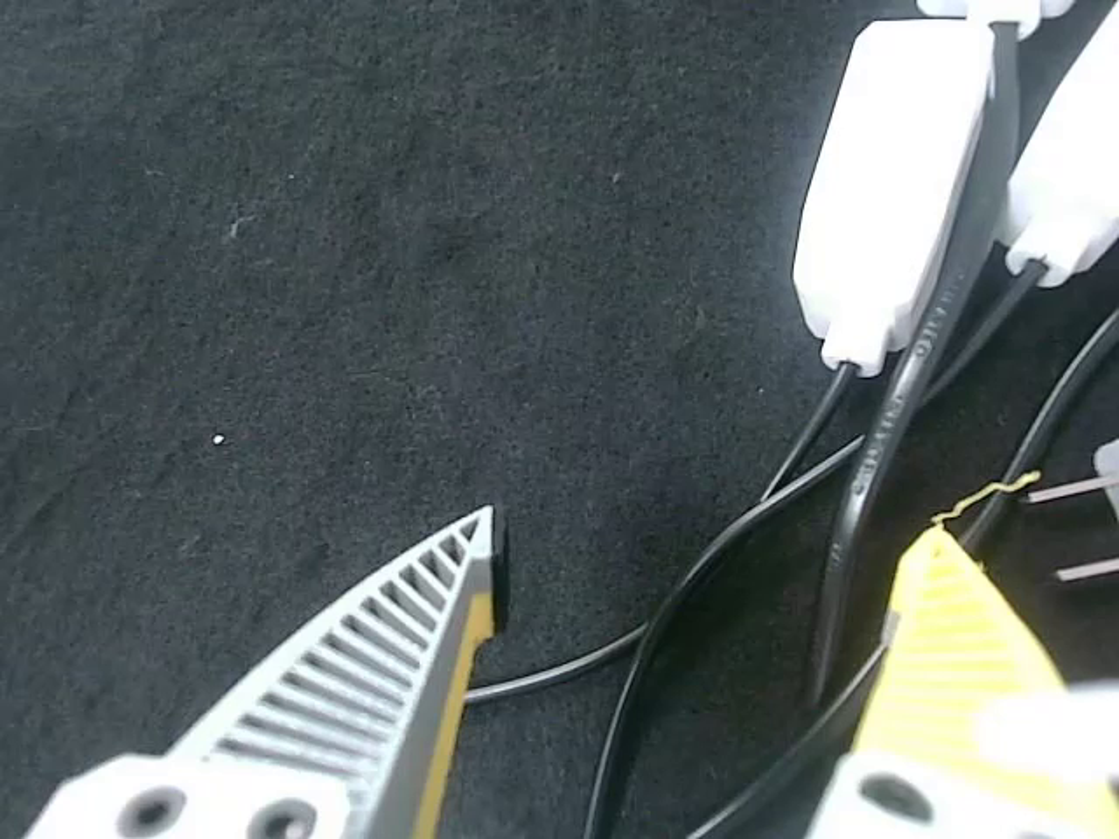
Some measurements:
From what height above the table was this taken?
15.2 centimeters
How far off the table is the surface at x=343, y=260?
0.0 centimeters
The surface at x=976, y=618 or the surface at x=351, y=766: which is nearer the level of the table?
the surface at x=976, y=618
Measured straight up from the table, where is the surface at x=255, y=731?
7.2 centimeters
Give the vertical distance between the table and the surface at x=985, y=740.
4.9 centimeters
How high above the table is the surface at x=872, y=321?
2.1 centimeters
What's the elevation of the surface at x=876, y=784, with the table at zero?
6.4 centimeters
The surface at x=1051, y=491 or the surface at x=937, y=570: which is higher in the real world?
the surface at x=937, y=570
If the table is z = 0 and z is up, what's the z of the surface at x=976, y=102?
2.7 centimeters
